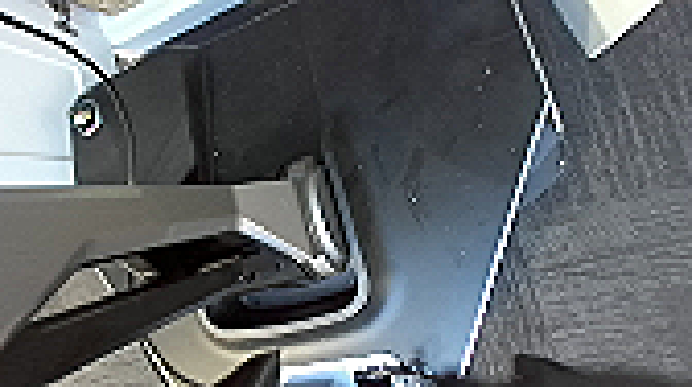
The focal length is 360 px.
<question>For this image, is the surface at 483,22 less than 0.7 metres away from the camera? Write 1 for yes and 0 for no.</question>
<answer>1</answer>
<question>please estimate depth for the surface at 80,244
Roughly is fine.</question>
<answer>roughly 15 centimetres</answer>
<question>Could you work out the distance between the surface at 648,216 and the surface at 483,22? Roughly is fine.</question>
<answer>roughly 45 centimetres</answer>
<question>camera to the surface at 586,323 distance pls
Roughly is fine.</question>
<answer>roughly 60 centimetres</answer>
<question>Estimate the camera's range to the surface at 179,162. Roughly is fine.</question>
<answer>roughly 50 centimetres</answer>
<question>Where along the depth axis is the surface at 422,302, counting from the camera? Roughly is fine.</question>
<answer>roughly 38 centimetres</answer>
